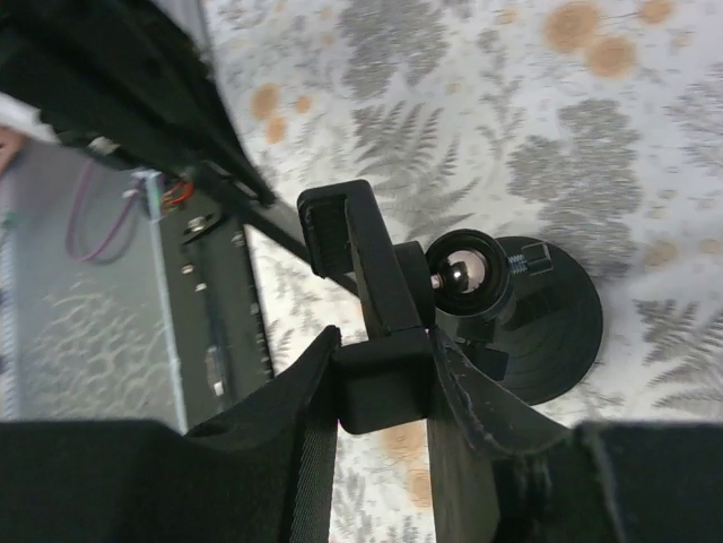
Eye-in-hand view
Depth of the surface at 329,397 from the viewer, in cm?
Around 9.8 cm
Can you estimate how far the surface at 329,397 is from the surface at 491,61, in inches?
Around 14.0 in
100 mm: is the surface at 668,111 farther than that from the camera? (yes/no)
Yes
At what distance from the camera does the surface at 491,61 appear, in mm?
Around 379 mm
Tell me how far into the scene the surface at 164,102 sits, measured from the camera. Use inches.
Around 8.7 in
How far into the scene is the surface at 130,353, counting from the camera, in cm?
Around 57.1 cm
